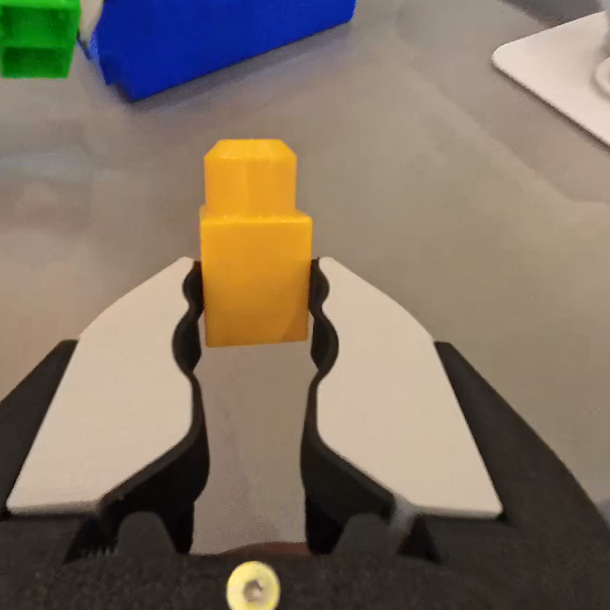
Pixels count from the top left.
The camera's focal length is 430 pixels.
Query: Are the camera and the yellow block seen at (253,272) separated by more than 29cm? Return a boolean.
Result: false
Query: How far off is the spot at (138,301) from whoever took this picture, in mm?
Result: ~100mm
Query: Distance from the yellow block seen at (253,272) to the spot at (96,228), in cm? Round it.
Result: ~26cm
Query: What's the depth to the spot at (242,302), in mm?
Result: ~121mm
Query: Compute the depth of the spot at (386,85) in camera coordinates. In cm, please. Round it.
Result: ~42cm
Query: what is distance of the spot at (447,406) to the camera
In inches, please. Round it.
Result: ~3in
